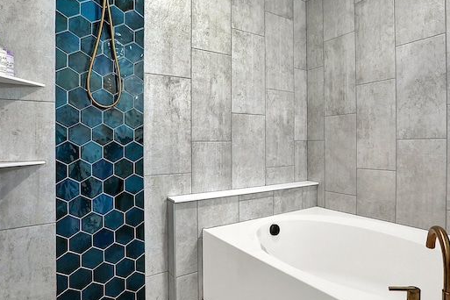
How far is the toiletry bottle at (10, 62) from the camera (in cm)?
154.9
